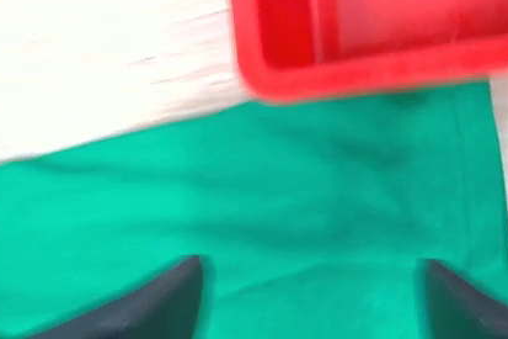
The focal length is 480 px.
the way the red plastic rectangular tray located at <351, 4> has to move sideways to be horizontally centred in the shot: left.
Along the image's vertical axis, the red plastic rectangular tray located at <351, 4> is displaced from the green cloth located at <313, 205> in this direction: up.
